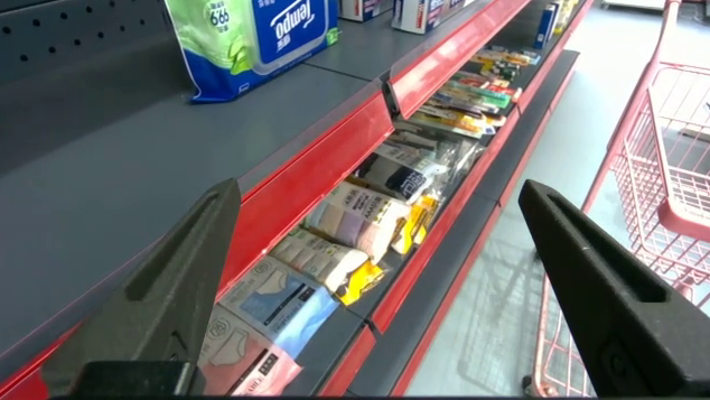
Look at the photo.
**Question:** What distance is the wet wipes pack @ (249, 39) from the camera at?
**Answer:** Roughly 30.1 cm

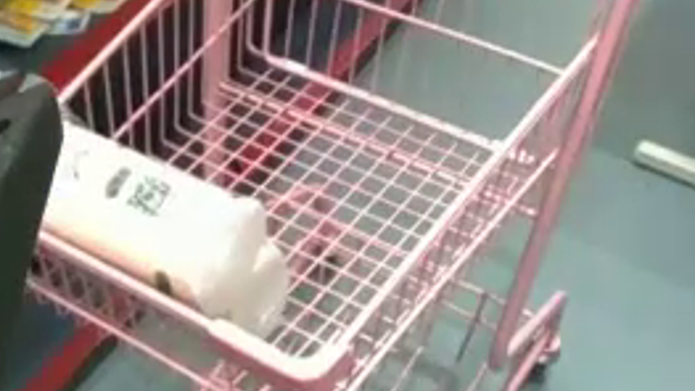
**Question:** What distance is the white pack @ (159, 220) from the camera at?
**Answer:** Roughly 56.2 cm

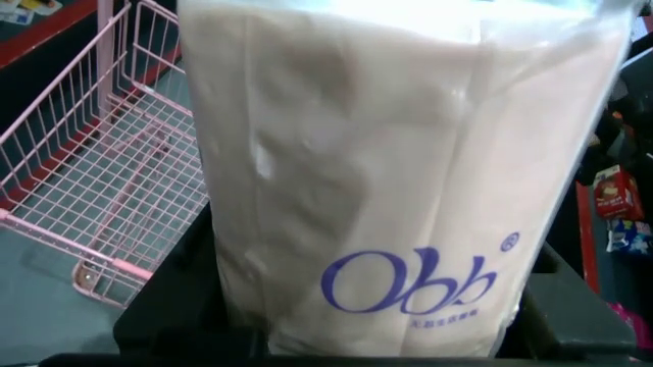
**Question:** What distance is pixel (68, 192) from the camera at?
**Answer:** Roughly 112.2 cm

